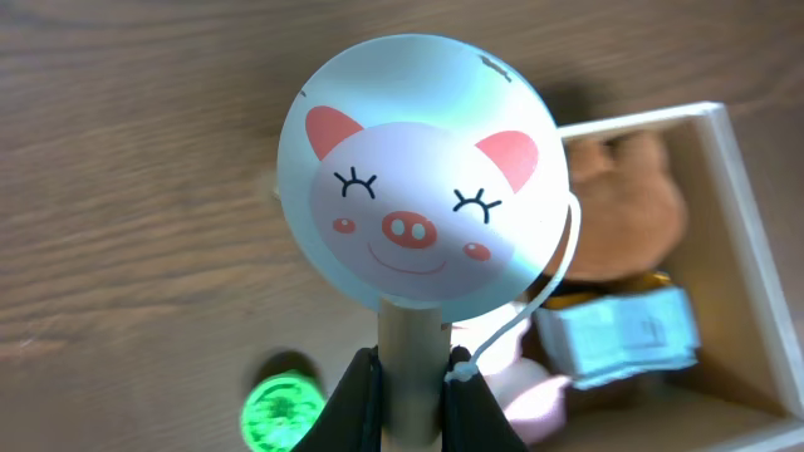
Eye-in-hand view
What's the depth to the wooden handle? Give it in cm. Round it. 8
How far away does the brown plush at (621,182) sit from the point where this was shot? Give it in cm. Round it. 24
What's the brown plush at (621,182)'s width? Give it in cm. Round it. 6
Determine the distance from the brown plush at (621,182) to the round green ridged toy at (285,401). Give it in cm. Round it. 24
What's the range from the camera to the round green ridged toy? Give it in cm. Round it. 26
